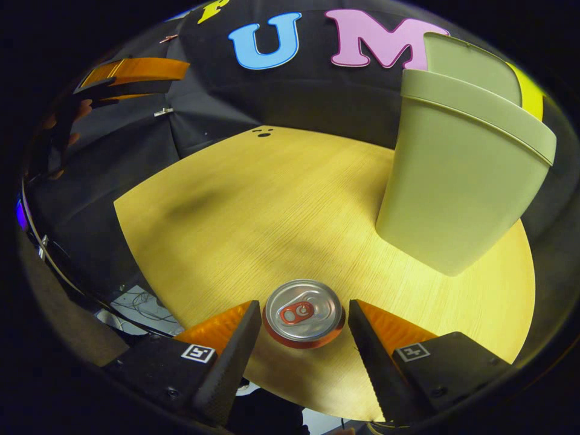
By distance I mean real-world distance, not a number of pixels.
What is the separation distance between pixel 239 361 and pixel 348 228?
0.272 meters

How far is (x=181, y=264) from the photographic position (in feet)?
0.875

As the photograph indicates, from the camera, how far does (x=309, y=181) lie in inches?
16.57

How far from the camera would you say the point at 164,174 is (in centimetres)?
52.3

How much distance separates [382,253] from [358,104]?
51.3 cm

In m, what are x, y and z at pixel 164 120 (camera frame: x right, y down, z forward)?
(-0.610, -0.525, 0.661)

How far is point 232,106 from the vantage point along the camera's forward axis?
28.86 inches

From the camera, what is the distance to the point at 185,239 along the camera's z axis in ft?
1.008

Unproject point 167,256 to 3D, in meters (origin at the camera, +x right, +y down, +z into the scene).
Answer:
(-0.214, 0.073, 0.280)

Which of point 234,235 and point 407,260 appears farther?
point 234,235

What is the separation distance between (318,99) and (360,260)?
59.9 centimetres

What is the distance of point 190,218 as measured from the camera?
1.148 feet

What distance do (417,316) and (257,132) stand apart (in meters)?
0.830

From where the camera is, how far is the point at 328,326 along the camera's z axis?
0.369 ft

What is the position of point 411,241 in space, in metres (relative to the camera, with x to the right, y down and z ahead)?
(0.175, 0.039, 0.241)

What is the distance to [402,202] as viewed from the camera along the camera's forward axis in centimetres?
22.5

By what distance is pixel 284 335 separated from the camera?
110 millimetres

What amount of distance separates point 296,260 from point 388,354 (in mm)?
207

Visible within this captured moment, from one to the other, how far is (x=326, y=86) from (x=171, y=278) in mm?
692

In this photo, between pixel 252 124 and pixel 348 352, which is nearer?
pixel 348 352

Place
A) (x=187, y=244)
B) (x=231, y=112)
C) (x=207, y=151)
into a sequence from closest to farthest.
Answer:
1. (x=187, y=244)
2. (x=207, y=151)
3. (x=231, y=112)

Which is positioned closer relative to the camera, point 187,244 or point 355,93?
point 187,244

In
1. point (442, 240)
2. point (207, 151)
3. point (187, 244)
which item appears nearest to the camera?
point (442, 240)
